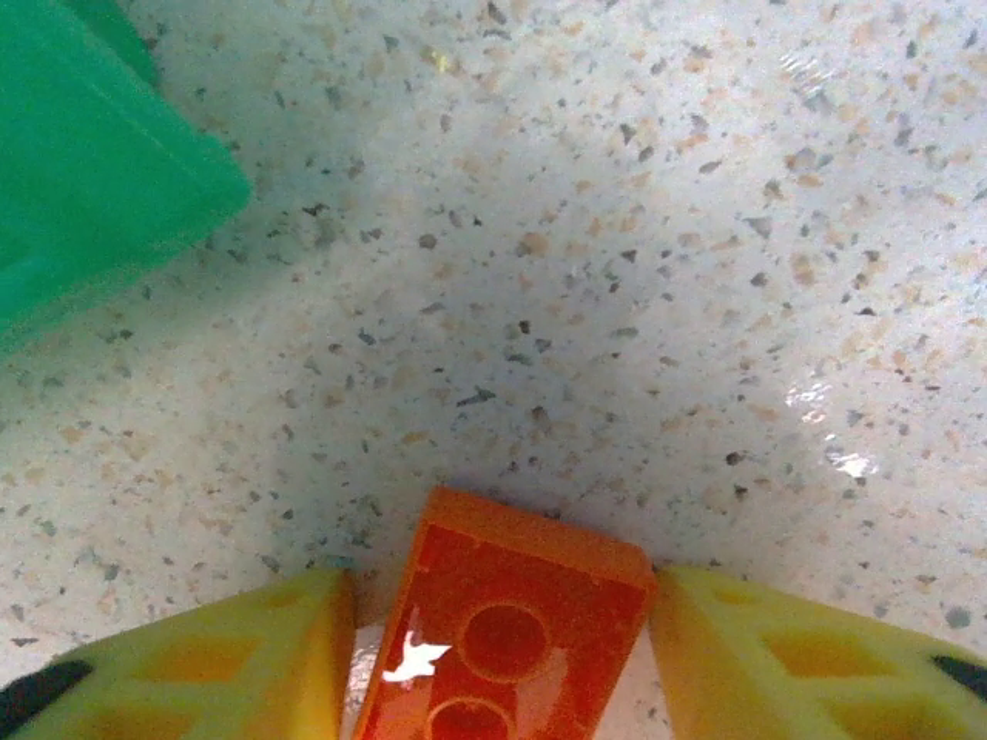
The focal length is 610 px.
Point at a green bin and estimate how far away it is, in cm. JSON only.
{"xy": [77, 170], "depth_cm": 4.6}
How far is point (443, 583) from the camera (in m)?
0.081
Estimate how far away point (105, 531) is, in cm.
9.3
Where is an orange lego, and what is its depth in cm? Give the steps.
Position in the image: (517, 632)
Edge pixels: (395, 610), (616, 678)
Span in pixels = √((616 − 395)² + (678 − 610)²) = 231 px
Physical span ≈ 3.1 cm
Distance from the camera = focal length × physical span / span in pixels = 610 × 3.1 / 231 = 8.2 cm
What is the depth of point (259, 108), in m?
0.079
